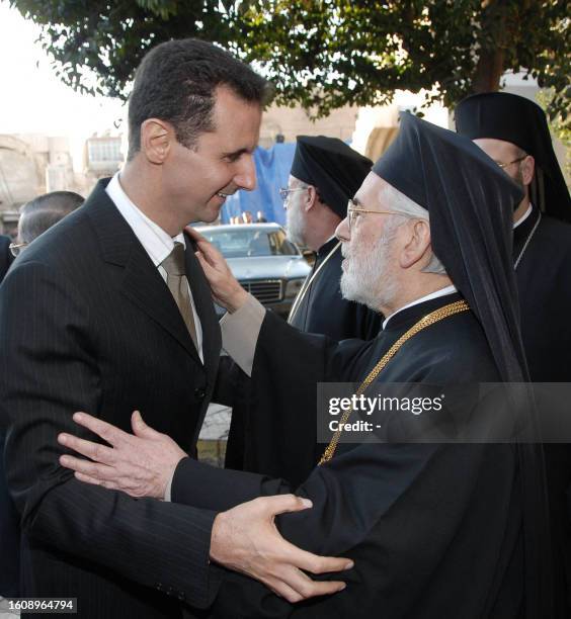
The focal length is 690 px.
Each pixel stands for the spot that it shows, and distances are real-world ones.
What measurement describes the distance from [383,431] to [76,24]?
4494 millimetres

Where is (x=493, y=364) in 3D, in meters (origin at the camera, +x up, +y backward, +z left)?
(-0.15, -1.82, -0.55)

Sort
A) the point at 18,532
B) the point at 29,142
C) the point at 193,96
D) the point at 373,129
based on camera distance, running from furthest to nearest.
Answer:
the point at 29,142 → the point at 373,129 → the point at 18,532 → the point at 193,96

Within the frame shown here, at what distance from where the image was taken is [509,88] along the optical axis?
11.7m

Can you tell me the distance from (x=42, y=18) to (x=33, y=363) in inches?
162

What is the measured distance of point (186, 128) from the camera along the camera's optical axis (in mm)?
2045

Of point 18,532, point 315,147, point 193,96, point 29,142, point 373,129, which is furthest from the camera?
point 29,142

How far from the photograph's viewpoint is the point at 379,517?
1.67 m

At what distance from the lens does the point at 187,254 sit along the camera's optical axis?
2.58 m

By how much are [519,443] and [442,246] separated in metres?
0.57

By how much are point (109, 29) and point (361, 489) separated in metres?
4.40

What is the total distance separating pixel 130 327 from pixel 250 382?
2.68ft

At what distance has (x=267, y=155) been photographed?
787 inches

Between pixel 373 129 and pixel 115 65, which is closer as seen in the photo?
pixel 115 65

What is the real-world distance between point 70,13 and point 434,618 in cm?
476

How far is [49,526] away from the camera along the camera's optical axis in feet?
5.70

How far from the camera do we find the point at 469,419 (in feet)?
5.68

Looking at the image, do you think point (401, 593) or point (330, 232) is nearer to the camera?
point (401, 593)

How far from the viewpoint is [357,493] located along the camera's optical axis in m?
1.74

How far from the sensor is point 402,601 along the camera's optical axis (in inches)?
67.7

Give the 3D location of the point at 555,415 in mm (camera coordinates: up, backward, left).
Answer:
(-461, -3016, -1175)

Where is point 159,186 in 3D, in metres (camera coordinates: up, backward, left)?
(0.37, -2.09, 0.38)

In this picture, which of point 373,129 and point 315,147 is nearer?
point 315,147
